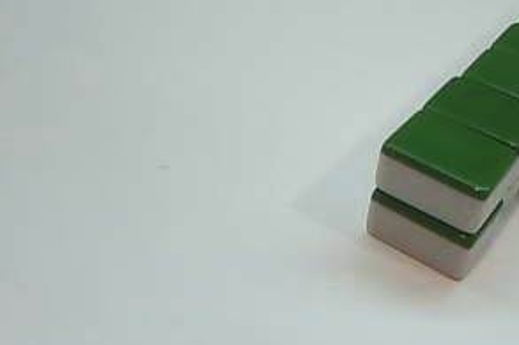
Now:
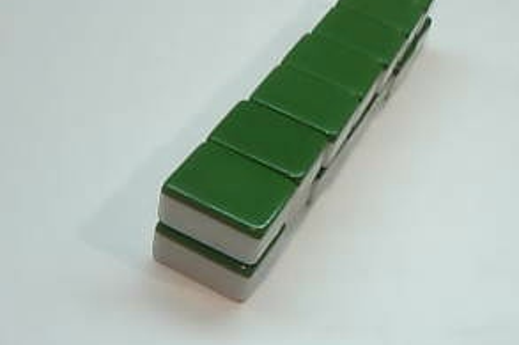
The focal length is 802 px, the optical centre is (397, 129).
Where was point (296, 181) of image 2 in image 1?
[516, 151]
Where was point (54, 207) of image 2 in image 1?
[268, 180]
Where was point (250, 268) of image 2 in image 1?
[470, 237]
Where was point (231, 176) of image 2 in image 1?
[449, 140]
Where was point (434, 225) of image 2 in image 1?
out of view
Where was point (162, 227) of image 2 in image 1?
[378, 194]
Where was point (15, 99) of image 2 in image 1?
[231, 87]
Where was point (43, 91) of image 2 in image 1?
[257, 81]
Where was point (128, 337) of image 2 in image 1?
[343, 302]
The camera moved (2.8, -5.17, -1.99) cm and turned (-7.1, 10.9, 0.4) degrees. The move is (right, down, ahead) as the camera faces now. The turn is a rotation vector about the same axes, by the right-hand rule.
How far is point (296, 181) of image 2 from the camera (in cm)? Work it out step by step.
Match in image 1: (516, 151)
Lens distortion: small
Corrected for the turn = (516, 151) rotated by (7.1, -10.9, -0.4) degrees = (362, 51)
Disparity in y = 51 − 181 = -130 px
Pixels from centre = 51 − 129 = -78 px
Depth = (focal length × move down − pixels from centre × move ahead) / disparity = (802 × (-5.17) − (-78) × (-1.99)) / (-130) = (-4146.34 − 155.22) / (-130) = -4301.56 / (-130) = 33.1 cm
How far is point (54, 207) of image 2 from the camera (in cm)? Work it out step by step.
Match in image 1: (268, 180)
Lens distortion: small
Corrected for the turn = (268, 180) rotated by (7.1, -10.9, -0.4) degrees = (104, 82)
Disparity in y = 82 − 207 = -125 px
Pixels from centre = 82 − 129 = -47 px
Depth = (focal length × move down − pixels from centre × move ahead) / disparity = (802 × (-5.17) − (-47) × (-1.99)) / (-125) = (-4146.34 − 93.53) / (-125) = -4239.87 / (-125) = 33.9 cm
